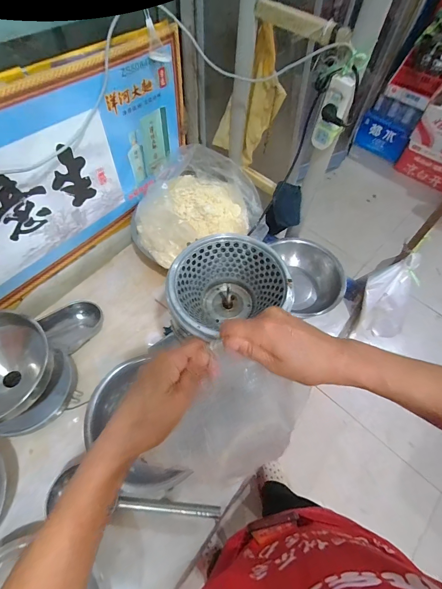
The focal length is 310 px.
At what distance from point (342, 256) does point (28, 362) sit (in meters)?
1.698

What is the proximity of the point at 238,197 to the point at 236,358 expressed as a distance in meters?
0.871

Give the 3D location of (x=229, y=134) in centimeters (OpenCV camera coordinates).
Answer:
(2.9, -55.1, 105.6)

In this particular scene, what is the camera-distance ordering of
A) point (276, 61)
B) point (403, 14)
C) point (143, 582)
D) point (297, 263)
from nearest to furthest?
point (143, 582) → point (276, 61) → point (297, 263) → point (403, 14)

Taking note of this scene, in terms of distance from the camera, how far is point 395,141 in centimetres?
214.1

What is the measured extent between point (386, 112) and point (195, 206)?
1943 millimetres

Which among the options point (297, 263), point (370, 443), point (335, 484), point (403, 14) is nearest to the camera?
point (297, 263)

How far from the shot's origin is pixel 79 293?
1059 mm

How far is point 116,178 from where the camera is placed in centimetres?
97.7

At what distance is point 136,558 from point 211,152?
1.152m

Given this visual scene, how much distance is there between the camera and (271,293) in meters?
0.610

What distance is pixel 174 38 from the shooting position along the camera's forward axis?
0.862 metres

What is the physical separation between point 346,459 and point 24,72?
1.611 metres

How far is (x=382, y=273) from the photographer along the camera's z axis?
89.8 centimetres

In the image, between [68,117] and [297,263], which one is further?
[297,263]

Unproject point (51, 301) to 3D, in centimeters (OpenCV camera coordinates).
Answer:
(-57.4, 2.5, 103.8)

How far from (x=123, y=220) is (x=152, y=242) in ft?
0.671

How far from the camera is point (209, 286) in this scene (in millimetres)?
660

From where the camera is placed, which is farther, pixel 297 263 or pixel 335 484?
pixel 335 484

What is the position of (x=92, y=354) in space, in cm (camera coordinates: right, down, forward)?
(-39.9, 18.6, 94.7)

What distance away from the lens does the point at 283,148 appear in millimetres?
1368

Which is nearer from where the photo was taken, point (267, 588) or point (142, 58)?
point (267, 588)

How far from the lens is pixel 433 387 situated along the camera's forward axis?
285mm
